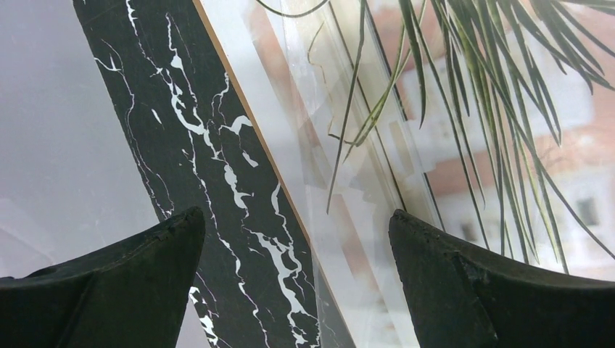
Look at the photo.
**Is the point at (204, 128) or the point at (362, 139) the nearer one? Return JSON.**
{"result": "point at (362, 139)"}

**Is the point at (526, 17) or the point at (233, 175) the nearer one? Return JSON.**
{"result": "point at (526, 17)"}

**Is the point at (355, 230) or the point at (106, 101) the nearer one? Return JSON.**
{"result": "point at (355, 230)"}

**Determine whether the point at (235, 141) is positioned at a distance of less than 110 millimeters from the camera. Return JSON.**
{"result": false}

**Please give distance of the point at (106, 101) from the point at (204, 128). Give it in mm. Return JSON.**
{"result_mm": 81}

